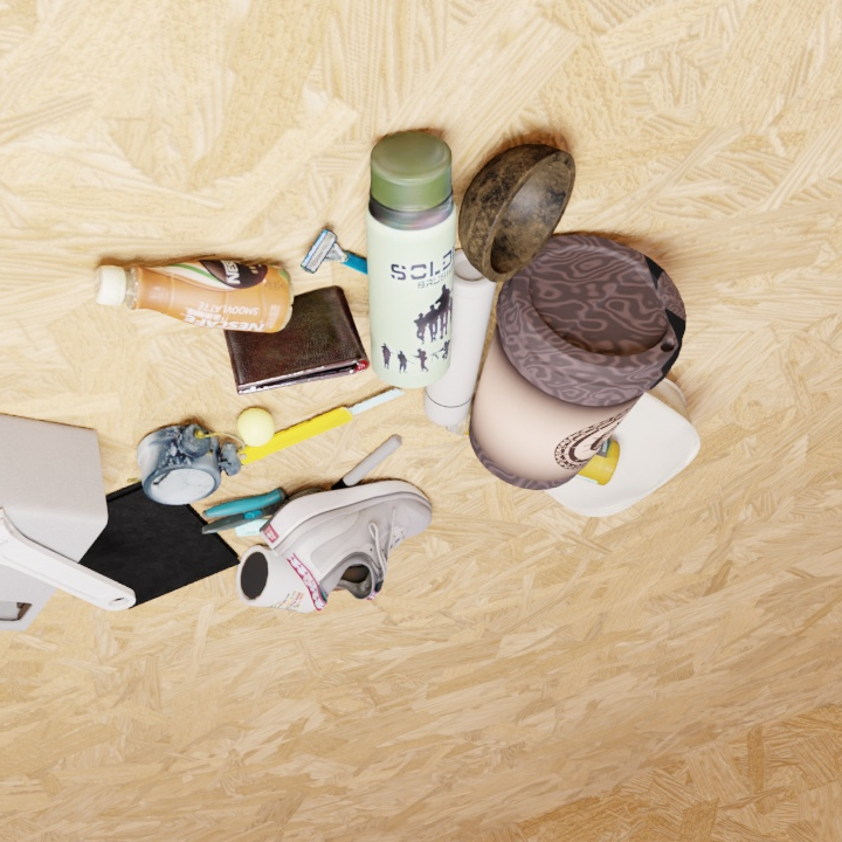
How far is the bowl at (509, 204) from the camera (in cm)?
90.8
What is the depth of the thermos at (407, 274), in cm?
92.8
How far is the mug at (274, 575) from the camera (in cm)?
135.9
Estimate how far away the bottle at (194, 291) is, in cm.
91.9
